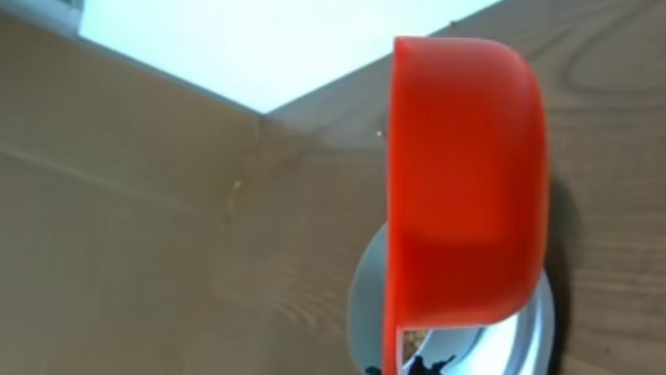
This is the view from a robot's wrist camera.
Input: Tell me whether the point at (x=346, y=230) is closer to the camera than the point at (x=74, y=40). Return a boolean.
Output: true
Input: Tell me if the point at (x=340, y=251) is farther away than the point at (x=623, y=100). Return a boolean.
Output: true
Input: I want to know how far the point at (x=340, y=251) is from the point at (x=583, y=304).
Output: approx. 36.8 centimetres
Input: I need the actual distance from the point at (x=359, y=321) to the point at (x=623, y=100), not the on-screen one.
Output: approx. 24.8 centimetres
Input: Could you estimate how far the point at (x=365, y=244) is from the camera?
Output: approx. 66.9 centimetres
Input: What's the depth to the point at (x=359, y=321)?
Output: approx. 46.3 centimetres
